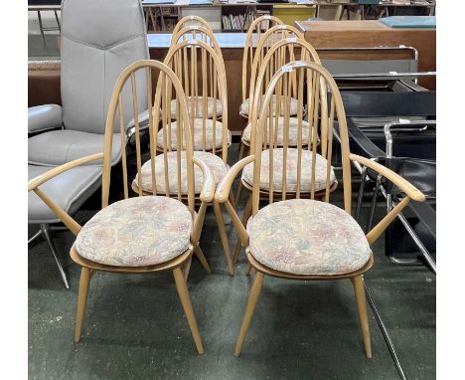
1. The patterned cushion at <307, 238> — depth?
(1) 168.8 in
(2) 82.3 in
(2) 82.3 in
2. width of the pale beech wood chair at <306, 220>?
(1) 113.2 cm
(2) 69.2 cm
(2) 69.2 cm
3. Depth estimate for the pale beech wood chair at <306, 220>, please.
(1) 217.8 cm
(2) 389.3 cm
(1) 217.8 cm
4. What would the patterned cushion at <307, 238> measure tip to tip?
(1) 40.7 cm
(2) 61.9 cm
(1) 40.7 cm
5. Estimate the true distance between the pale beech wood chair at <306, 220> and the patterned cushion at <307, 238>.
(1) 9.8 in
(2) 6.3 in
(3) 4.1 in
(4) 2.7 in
(3) 4.1 in
